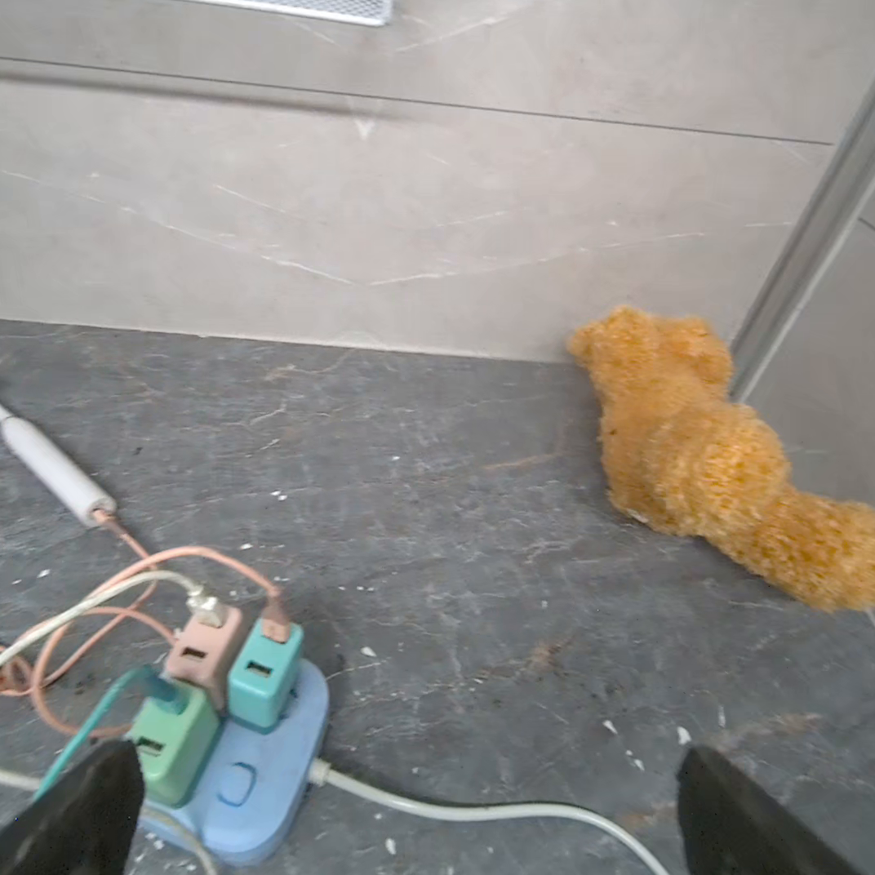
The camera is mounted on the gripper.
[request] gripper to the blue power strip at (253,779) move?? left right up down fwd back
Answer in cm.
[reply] 8.4 cm left, 17.6 cm down, 12.0 cm forward.
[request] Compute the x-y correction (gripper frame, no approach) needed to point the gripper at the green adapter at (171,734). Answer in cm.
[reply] 11.3 cm left, 12.9 cm down.
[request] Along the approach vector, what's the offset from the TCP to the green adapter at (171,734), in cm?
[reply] 10.8 cm.
